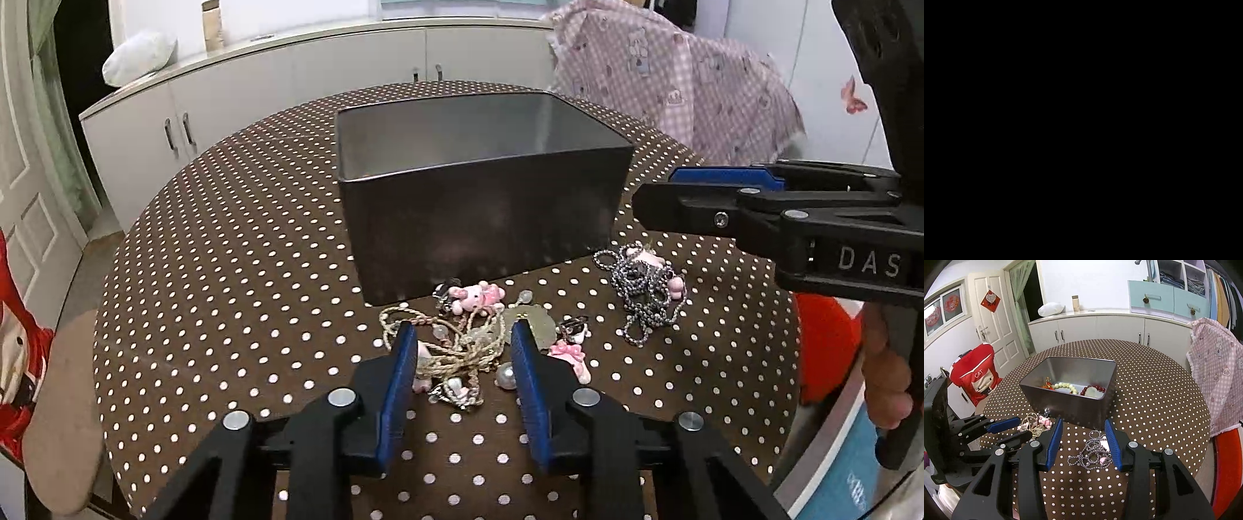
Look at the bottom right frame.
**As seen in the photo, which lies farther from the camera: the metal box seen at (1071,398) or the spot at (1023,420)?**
spot at (1023,420)

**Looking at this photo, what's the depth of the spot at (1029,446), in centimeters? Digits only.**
7.0

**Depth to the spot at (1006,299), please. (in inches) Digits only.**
53.0

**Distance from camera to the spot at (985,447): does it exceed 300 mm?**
no

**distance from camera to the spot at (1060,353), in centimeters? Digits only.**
41.0

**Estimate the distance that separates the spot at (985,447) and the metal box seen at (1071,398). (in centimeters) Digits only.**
19.9

